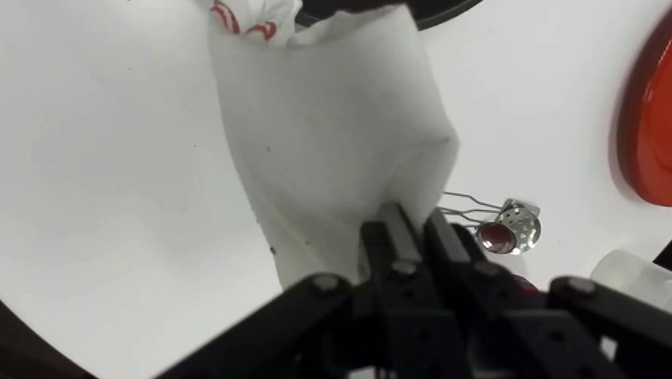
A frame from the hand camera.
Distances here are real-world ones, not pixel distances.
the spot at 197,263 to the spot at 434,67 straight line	0.24 m.
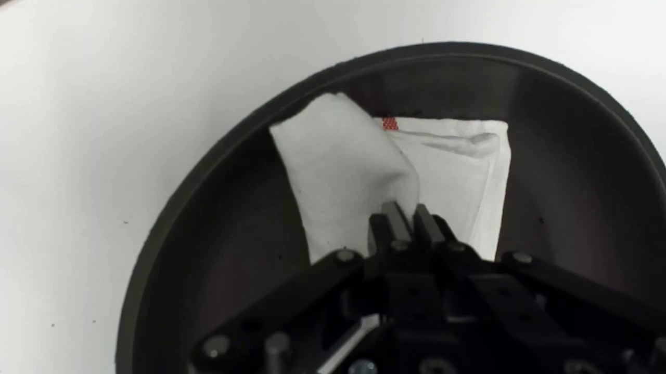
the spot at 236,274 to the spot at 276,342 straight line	0.16 m.
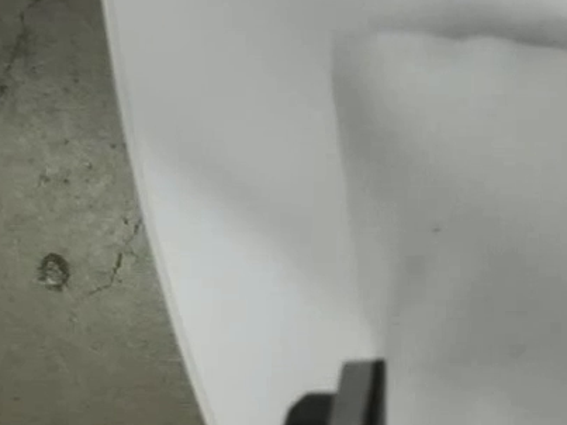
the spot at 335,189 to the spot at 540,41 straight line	0.06 m.
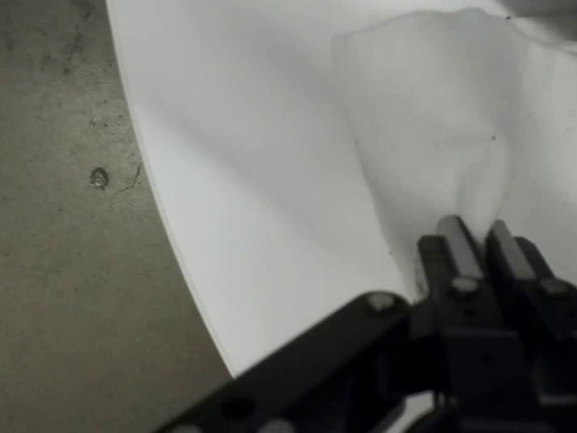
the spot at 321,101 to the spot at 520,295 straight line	0.13 m.
